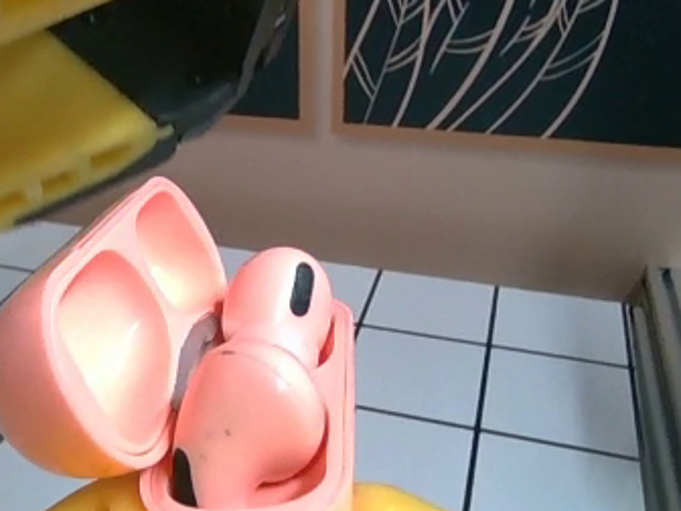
> Could you estimate how far pixel (594, 138) is from the camera? Measure in millimeters.
707 millimeters
> Could you estimate how far pixel (631, 161) is from the camera? Measure in millimeters.
709 millimeters
> Could you estimate how far pixel (292, 430) is from the camera? Measure in millimeters.
80 millimeters
> Could you estimate how far pixel (365, 278) is from the camera? Measure in millimeters.
715 millimeters
> Could you estimate how far pixel (205, 264) is from the camera? Measure in millimeters.
106 millimeters
> Could you estimate how far pixel (94, 132) is from the camera? Measure in millimeters.
151 millimeters
> How far is pixel (481, 136) from me, looking through this camera? Measure in millimeters.
727 millimeters
> Please determine how far apart pixel (205, 264) and pixel (365, 278) are. Measure in millimeters.
611 millimeters
